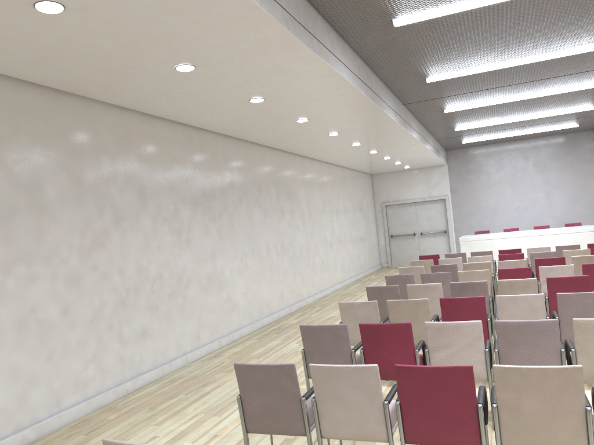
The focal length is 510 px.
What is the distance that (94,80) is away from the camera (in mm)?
5371

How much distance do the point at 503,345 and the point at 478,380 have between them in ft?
1.26

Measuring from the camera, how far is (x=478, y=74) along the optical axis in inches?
335

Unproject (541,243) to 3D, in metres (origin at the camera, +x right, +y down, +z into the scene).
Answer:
(6.56, 0.56, 13.81)

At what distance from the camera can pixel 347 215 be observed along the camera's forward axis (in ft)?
51.5

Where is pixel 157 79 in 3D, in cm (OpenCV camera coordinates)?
(-150, -155, 552)

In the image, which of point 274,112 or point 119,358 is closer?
point 119,358

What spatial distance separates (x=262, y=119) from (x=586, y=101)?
8.17m

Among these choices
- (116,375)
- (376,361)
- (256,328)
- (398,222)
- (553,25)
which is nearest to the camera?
(376,361)

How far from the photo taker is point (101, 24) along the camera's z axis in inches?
159

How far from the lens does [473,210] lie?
58.8 feet

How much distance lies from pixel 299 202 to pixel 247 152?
263 centimetres

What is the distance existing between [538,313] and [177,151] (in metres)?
5.25

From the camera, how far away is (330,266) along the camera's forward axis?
13.8m

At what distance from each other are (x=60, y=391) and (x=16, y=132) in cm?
265

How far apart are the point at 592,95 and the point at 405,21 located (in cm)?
741

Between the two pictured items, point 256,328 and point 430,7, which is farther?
point 256,328

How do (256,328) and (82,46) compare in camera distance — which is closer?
(82,46)

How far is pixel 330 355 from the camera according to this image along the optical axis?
4.55 m

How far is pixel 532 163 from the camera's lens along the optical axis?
56.5ft

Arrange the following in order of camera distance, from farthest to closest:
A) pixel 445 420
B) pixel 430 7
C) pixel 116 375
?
pixel 116 375 > pixel 430 7 > pixel 445 420

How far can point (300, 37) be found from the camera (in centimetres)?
482

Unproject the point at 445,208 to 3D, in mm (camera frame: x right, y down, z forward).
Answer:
(5288, -503, 18356)
